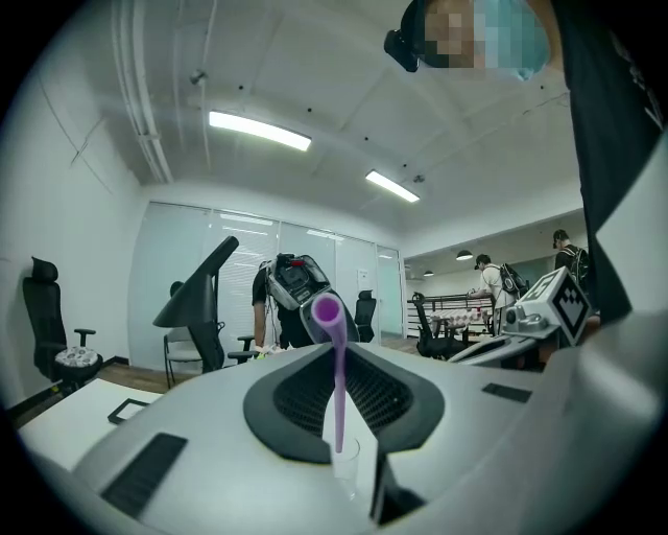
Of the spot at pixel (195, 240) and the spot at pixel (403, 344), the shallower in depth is the spot at pixel (195, 240).
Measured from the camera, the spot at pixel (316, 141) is 2.2 metres away.
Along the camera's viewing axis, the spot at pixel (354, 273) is 3.2 metres out.
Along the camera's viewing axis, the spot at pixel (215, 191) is 2.0 metres out.
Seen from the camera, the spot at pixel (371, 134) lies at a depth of 2.2 metres.
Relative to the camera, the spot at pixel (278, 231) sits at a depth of 2.5 metres.
